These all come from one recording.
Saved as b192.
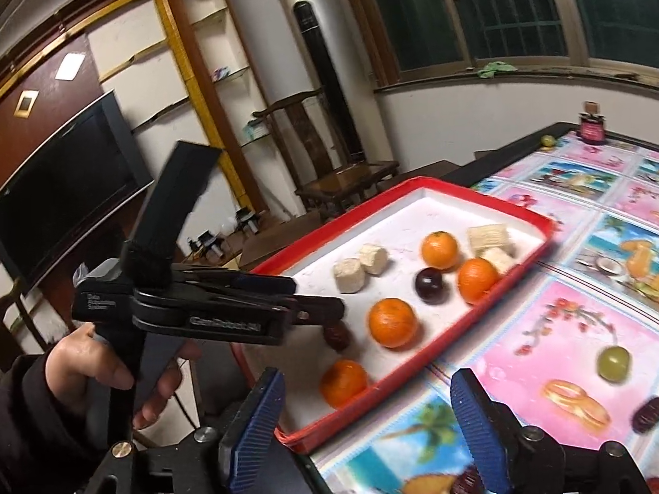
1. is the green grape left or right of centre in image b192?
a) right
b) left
a
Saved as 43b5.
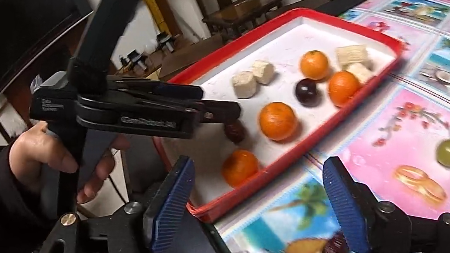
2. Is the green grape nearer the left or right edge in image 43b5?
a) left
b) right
b
